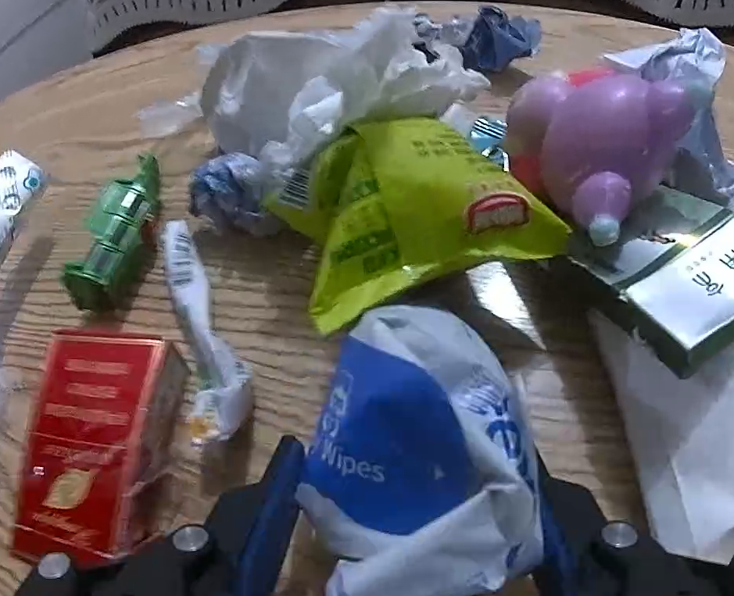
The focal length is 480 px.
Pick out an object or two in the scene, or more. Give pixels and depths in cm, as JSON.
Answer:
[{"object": "red box", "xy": [91, 435], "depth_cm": 13.4}, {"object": "white-green carton", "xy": [708, 287], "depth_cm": 10.0}, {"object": "blue-and-white wipes packet", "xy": [403, 412], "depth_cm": 8.8}, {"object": "yellow-green bag", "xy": [403, 208], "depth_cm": 12.4}, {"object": "purple toy", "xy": [606, 138], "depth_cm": 12.5}]

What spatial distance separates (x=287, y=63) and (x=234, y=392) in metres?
0.129

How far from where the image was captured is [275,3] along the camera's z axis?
0.766 m

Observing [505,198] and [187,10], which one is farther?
[187,10]

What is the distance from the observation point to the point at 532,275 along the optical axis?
17.1 cm

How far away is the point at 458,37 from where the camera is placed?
0.244 m

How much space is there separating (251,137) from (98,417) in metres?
0.124

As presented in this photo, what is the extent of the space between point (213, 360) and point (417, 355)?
90 mm

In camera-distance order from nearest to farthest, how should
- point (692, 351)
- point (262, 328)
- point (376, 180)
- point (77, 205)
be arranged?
point (692, 351), point (376, 180), point (262, 328), point (77, 205)

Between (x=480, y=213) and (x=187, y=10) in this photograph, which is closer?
(x=480, y=213)

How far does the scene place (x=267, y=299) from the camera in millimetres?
184

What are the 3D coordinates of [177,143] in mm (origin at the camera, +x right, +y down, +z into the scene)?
(-117, -96, 268)

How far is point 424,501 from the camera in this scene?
86mm

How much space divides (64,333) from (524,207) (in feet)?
0.543

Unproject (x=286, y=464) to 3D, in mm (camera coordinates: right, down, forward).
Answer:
(-19, 38, 104)

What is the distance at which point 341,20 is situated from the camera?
0.334m

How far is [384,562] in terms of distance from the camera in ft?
0.260

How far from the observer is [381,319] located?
10.5 cm
